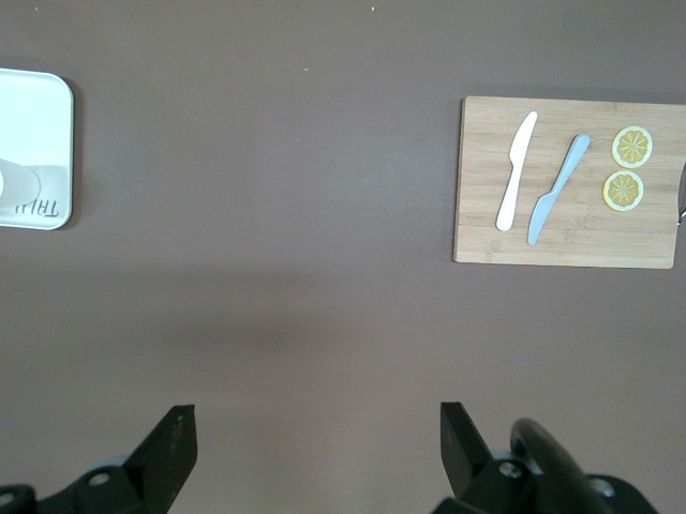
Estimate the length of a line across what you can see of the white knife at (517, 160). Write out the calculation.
Real span ≈ 16.8 cm
Edge pixels: (501, 229), (528, 114)
Apparent span = √((528 − 501)² + (229 − 114)²) = 118 px
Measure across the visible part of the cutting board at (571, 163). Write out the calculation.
Real span ≈ 23.7 cm
Edge pixels: (567, 264), (574, 101)
Apparent span = √((574 − 567)² + (264 − 101)²) = 163 px
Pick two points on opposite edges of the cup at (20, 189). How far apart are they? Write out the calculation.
Real span ≈ 5.7 cm
Edge pixels: (20, 165), (20, 205)
Apparent span = 205 − 165 = 40 px
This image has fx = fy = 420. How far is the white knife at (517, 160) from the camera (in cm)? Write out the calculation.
Distance from the camera = focal length × real span / apparent span = 420 × 16.8 / 118 = 59.8 cm
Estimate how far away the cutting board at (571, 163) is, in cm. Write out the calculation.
Distance from the camera = focal length × real span / apparent span = 420 × 23.7 / 163 = 61.1 cm
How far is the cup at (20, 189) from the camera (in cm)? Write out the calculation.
Distance from the camera = focal length × real span / apparent span = 420 × 5.7 / 40 = 59.9 cm
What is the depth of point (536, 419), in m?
0.654
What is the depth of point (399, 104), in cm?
60.1
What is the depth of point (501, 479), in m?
0.100
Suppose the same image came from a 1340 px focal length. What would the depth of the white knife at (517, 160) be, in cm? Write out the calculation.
Distance from the camera = focal length × real span / apparent span = 1340 × 16.8 / 118 = 190.8 cm
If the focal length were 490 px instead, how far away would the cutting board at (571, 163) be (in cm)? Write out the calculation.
Distance from the camera = focal length × real span / apparent span = 490 × 23.7 / 163 = 71.2 cm
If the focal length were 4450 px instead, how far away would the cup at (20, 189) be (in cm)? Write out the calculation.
Distance from the camera = focal length × real span / apparent span = 4450 × 5.7 / 40 = 634.1 cm
